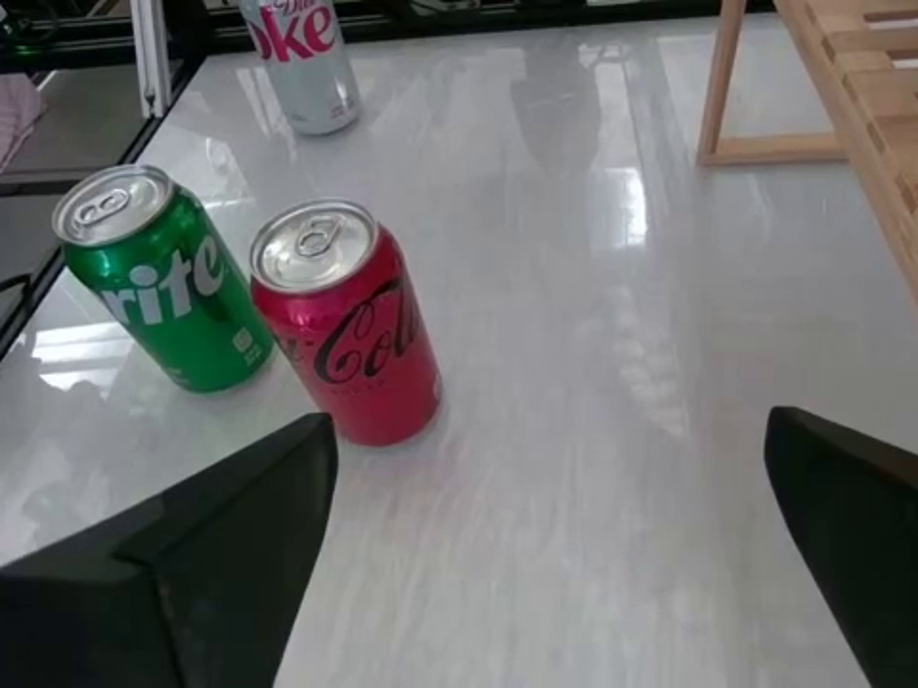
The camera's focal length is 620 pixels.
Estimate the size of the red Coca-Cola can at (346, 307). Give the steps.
Actual size ≈ 12.8 cm
Opposite edges: (290, 211), (418, 430)
Size in the image = √((418 - 290)² + (430 - 211)²) = 254 px
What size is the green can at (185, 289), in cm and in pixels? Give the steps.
Actual size ≈ 12.9 cm
Opposite edges: (83, 181), (259, 367)
Size in the image = √((259 - 83)² + (367 - 181)²) = 256 px
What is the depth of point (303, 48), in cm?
46.3
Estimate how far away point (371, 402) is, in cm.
29.4
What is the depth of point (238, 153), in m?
0.529
